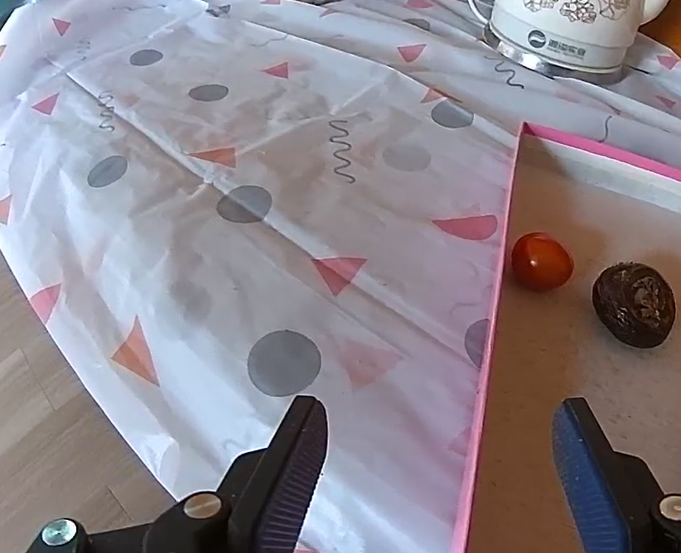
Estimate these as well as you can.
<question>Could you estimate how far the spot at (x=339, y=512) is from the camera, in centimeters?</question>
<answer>Depth: 17.9 cm.</answer>
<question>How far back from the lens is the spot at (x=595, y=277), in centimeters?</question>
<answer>I'd estimate 24.9 cm.</answer>
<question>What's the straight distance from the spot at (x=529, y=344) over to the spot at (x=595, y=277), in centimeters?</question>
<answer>About 6.6 cm, straight-line.</answer>
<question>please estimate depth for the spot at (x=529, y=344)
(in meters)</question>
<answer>Its depth is about 0.219 m.</answer>
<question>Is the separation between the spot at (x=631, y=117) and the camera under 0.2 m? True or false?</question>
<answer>false</answer>
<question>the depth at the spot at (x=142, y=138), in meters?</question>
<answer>Depth: 0.318 m.</answer>
